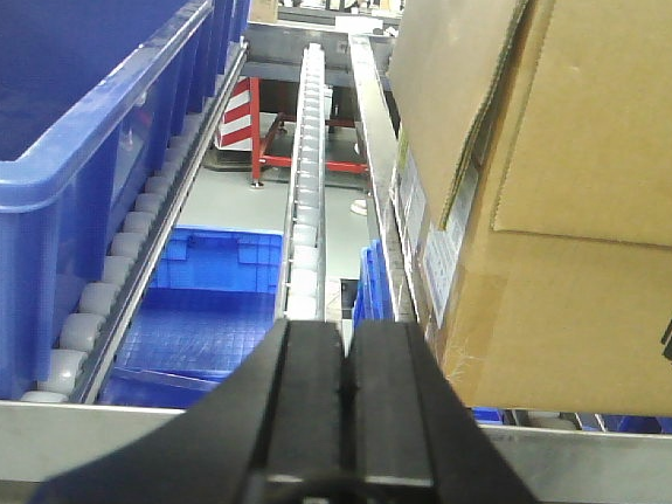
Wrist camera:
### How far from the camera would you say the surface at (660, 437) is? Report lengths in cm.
35.1

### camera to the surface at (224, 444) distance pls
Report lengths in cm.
7.2

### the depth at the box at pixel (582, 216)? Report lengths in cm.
25.9

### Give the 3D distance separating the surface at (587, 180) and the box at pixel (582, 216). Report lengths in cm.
1.8

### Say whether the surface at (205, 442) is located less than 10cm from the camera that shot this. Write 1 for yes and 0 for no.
1

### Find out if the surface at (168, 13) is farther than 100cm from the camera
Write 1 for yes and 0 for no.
0

